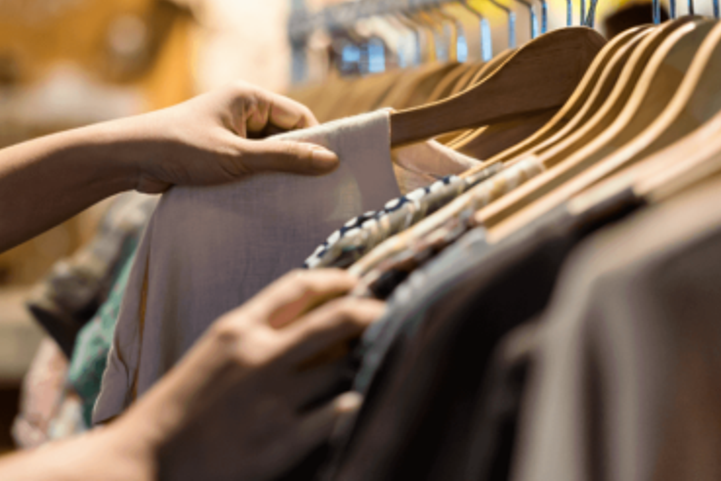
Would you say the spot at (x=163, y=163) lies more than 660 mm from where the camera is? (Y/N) Y
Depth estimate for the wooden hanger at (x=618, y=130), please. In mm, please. 879 mm
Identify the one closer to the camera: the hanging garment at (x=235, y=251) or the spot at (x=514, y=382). the spot at (x=514, y=382)
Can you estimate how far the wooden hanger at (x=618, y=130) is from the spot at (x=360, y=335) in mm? 259 mm
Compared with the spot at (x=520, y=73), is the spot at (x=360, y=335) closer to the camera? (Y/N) Y
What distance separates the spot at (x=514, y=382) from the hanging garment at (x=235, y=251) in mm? 307 mm
